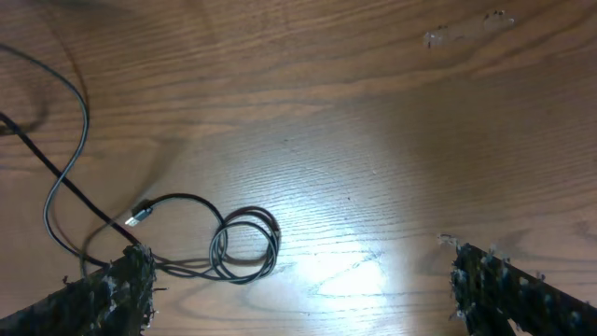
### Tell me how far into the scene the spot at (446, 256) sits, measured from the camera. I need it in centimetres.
About 35.6 cm

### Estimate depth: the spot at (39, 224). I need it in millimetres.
About 392 mm

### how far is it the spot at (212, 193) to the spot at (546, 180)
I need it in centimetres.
About 36.9 cm

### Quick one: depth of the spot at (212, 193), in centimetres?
About 35.9 cm

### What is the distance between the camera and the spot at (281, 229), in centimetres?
About 36.4 cm

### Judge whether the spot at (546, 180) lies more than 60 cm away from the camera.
No

